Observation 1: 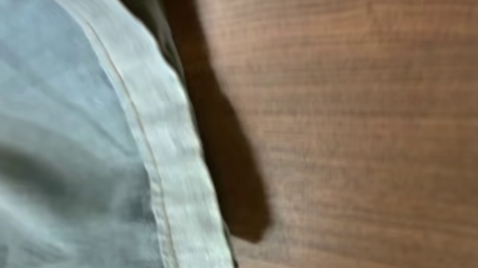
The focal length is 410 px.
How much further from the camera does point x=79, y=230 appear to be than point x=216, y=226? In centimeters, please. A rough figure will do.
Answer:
3
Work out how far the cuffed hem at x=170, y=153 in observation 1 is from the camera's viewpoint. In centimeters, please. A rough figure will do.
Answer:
18
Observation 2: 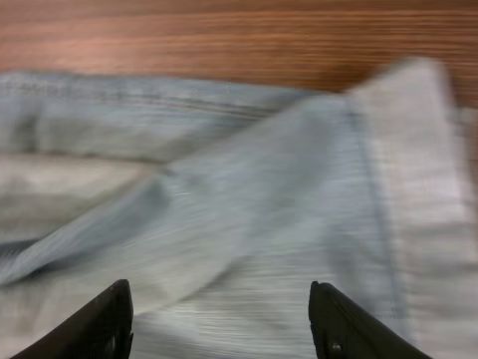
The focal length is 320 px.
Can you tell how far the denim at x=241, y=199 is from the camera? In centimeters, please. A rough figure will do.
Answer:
20
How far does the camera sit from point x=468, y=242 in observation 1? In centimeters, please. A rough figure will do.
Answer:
14
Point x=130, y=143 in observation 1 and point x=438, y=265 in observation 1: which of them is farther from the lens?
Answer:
point x=130, y=143 in observation 1
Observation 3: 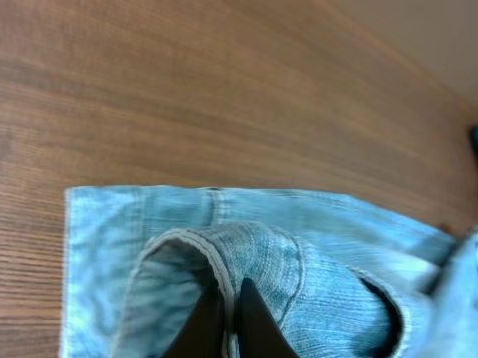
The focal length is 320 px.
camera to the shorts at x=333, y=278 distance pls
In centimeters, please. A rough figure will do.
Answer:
23
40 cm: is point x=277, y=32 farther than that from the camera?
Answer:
nope
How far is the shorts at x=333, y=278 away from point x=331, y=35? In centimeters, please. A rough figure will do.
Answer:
30
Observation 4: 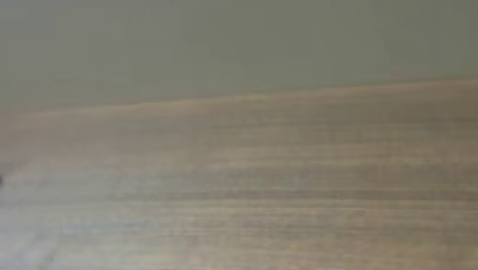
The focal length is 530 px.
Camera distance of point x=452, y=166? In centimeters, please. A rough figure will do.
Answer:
43
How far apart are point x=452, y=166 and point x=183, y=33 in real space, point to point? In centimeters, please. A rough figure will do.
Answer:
38
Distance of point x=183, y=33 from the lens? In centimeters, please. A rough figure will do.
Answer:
68
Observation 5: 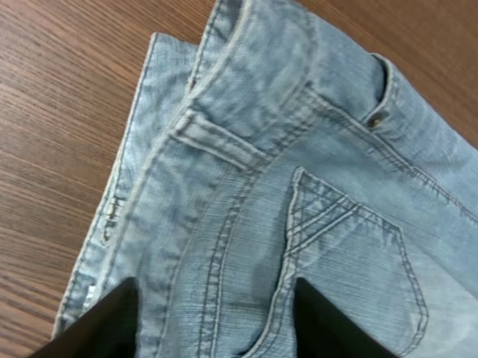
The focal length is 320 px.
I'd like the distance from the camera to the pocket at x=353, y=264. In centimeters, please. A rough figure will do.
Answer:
23
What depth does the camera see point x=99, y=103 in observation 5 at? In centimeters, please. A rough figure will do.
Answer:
18
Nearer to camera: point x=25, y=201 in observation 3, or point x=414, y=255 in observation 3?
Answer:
point x=25, y=201 in observation 3
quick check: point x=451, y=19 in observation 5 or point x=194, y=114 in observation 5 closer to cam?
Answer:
point x=194, y=114 in observation 5
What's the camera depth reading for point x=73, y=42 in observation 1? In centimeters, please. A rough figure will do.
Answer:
18
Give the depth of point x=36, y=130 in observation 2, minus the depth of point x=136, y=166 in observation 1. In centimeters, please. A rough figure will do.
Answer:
4
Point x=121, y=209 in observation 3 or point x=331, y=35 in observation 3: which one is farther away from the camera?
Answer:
point x=331, y=35 in observation 3
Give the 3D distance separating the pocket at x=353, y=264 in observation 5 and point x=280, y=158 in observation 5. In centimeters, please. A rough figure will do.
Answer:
10
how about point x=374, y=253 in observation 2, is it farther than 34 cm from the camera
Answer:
nope
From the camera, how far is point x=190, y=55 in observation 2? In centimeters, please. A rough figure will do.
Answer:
20
